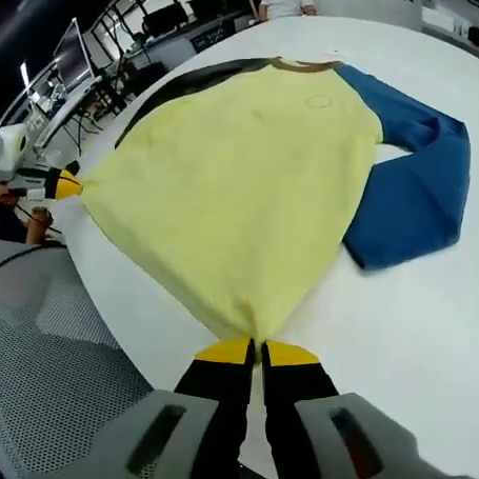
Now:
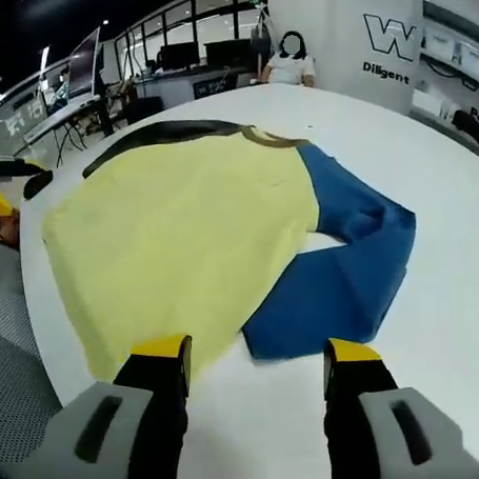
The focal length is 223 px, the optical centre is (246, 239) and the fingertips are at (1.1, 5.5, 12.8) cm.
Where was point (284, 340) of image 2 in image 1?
[386, 246]
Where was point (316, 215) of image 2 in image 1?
[379, 126]
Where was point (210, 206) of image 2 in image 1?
[269, 137]
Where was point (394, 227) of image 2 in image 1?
[450, 136]
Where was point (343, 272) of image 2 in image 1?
[418, 178]
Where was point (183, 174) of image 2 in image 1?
[227, 114]
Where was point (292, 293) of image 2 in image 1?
[380, 201]
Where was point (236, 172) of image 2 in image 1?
[282, 101]
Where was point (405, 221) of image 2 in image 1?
[458, 131]
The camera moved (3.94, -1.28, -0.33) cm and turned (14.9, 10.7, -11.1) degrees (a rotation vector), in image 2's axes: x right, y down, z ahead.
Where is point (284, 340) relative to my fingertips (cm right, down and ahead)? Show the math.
Match in image 1: (386, 246)
Lens distortion: too large to triangulate
Depth ≈ 14.6 cm
Right of the camera ≈ 2.7 cm
Down from the camera ≈ 7.2 cm
Offset = (right, down, depth) - fingertips = (2.7, 7.2, 14.6) - (1.1, 5.5, 12.8) = (1.6, 1.7, 1.8) cm
Between the fingers? no
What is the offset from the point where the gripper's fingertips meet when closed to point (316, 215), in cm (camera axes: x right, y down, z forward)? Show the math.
Match in image 1: (379, 126)
Lens distortion: too large to triangulate
Depth ≈ 22.3 cm
Right of the camera ≈ 7.3 cm
Down from the camera ≈ -2.5 cm
Offset = (right, down, depth) - fingertips = (7.3, -2.5, 22.3) - (1.1, 5.5, 12.8) = (6.2, -8.0, 9.5) cm
Between the fingers? no
